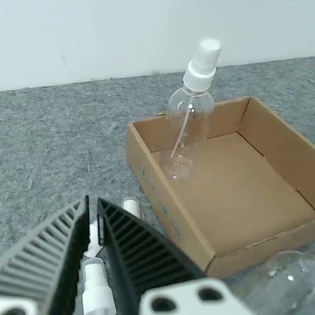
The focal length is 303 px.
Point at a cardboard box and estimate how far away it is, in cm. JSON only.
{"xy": [167, 191], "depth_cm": 24.2}
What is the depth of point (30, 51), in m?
0.391
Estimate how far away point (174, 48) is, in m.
0.442
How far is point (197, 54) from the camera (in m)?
0.219
